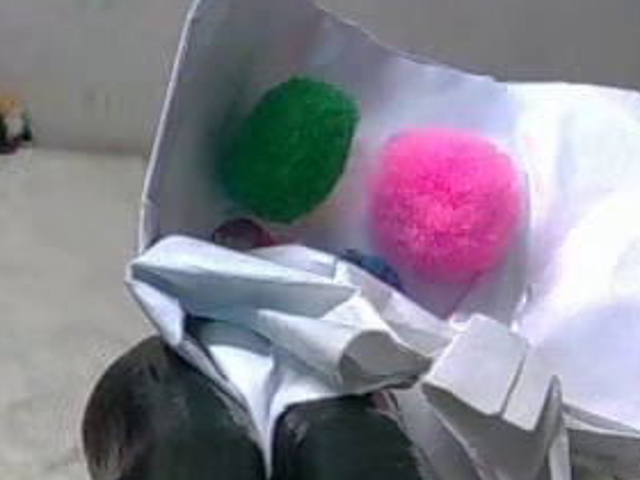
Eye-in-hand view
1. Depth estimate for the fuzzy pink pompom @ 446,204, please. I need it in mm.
140
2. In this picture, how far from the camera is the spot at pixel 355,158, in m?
0.143
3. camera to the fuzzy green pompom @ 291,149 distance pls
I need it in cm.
12.9
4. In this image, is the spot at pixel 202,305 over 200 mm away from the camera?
no
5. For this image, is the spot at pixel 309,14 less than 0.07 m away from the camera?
no
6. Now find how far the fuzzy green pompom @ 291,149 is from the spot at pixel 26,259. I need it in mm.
976
